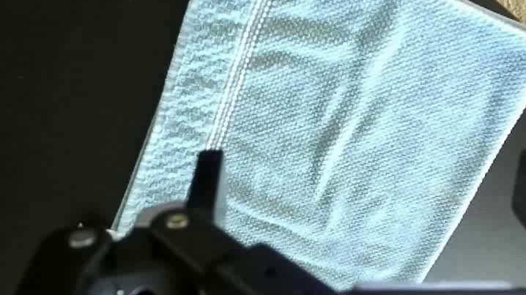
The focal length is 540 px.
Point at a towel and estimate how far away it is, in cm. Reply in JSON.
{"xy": [352, 78], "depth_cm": 51.1}
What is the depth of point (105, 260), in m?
0.105
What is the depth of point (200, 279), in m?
0.097
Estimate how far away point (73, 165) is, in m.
0.522
